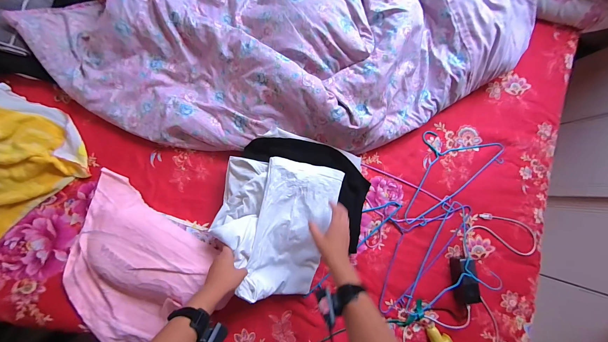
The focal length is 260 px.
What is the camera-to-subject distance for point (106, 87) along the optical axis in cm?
69.1

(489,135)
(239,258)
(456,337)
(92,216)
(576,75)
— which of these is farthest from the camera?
(576,75)

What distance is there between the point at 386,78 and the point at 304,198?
1.295 feet

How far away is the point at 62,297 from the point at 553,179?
7.943 ft

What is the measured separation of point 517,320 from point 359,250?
0.538m

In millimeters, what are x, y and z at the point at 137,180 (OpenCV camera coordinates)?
(-454, 26, 696)

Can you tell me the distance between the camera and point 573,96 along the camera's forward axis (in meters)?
1.464

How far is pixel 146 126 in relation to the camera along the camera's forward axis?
2.335ft

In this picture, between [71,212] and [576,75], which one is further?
[576,75]

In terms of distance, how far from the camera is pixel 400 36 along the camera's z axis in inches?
27.44

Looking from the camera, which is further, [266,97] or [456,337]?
[456,337]

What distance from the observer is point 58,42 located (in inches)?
25.61

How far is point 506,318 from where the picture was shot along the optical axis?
786 millimetres

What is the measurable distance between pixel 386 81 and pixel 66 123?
0.854 m

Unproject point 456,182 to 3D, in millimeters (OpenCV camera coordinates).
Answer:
(502, 37, 840)

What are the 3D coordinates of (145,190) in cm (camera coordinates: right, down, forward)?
(-43.2, 5.3, 69.9)

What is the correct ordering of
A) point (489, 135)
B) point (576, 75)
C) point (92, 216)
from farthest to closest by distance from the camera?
point (576, 75)
point (489, 135)
point (92, 216)

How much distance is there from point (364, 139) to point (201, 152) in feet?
1.551

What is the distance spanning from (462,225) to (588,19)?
0.828 m

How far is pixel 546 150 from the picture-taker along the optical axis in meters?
0.848

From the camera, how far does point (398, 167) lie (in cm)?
81.9

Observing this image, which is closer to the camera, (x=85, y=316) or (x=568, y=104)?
(x=85, y=316)

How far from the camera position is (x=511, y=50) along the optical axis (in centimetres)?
78.9
